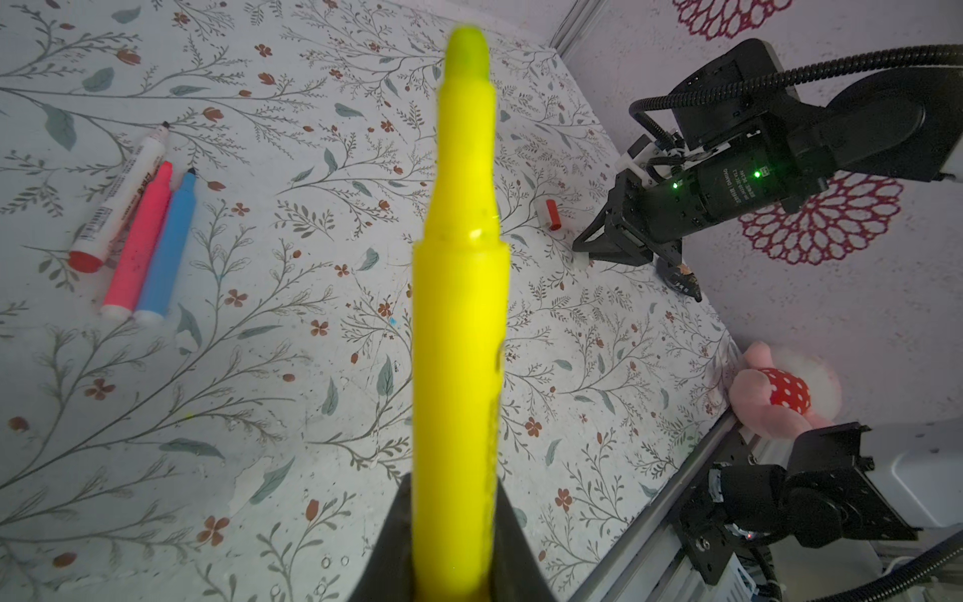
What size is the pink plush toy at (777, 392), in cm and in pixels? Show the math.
Real size ≈ 14.5 cm
Edges: (734, 380), (838, 411)
Size in the image = sqrt((838 - 734)^2 + (411 - 380)^2) = 109 px
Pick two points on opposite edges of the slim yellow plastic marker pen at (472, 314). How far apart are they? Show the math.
Real size ≈ 1.5 cm
Edges: (413, 314), (506, 315)
Size in the image = sqrt((506 - 413)^2 + (315 - 314)^2) = 93 px
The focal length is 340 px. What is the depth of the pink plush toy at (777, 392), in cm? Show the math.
Depth = focal length * real size / size in the image = 340 * 14.5 / 109 = 45.2 cm
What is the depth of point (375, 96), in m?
0.410
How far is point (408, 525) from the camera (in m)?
0.073
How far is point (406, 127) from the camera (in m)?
0.414
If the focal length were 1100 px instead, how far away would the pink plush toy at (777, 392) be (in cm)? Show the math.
Depth = focal length * real size / size in the image = 1100 * 14.5 / 109 = 146.3 cm
